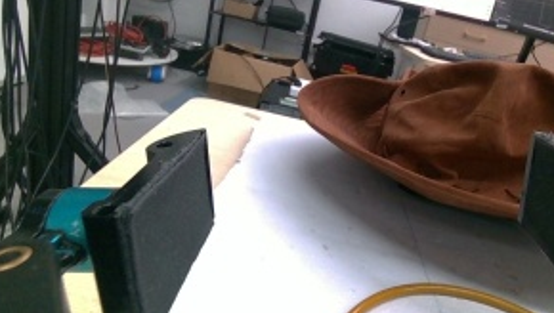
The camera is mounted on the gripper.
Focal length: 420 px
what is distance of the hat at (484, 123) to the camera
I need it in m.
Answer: 0.290 meters.
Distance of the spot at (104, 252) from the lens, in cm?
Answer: 7.1 centimeters.
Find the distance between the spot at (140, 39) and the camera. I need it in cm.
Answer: 268.1 centimeters.
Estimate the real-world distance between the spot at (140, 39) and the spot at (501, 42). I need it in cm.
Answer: 226.0 centimeters.
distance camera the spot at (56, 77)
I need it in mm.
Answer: 1136 millimeters.
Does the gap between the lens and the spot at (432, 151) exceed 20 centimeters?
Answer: Yes.
